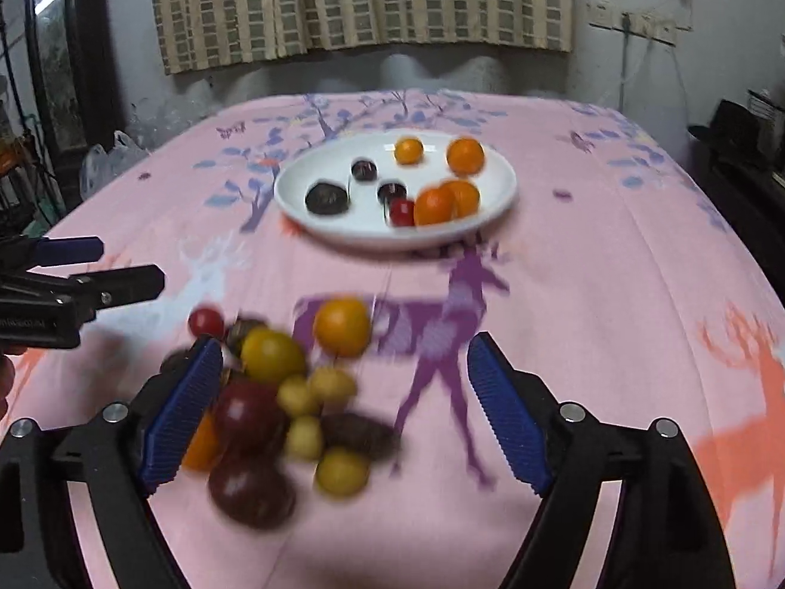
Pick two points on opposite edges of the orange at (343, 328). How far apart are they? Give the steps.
Real size ≈ 3.8 cm
Edge pixels: (312, 328), (372, 328)
Size in the image = 372 − 312 = 60 px
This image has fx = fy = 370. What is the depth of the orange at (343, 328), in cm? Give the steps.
Distance = focal length × real size / size in the image = 370 × 3.8 / 60 = 23.4 cm
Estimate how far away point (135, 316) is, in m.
0.28
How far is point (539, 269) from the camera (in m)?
0.27
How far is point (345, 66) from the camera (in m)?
1.12
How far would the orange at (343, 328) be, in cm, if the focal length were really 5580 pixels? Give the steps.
Distance = focal length × real size / size in the image = 5580 × 3.8 / 60 = 353.4 cm
